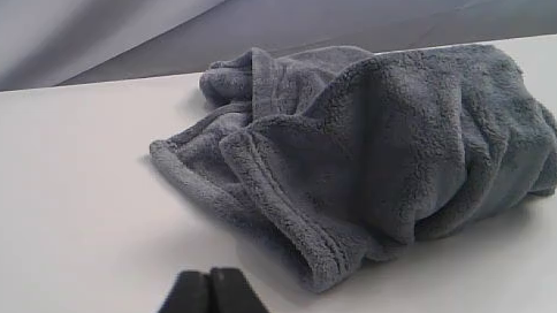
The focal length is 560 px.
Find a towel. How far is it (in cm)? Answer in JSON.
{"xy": [379, 151], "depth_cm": 35.2}
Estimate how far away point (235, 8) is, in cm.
107.2
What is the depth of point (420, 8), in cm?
108.9
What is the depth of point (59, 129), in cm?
60.0
